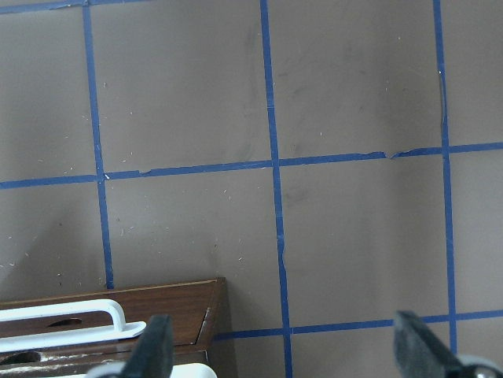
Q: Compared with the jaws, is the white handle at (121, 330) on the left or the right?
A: The white handle at (121, 330)? left.
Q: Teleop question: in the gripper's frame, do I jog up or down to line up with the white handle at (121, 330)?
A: You'd move down.
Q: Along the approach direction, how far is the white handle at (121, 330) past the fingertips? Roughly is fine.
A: 21 centimetres in the pointing direction.
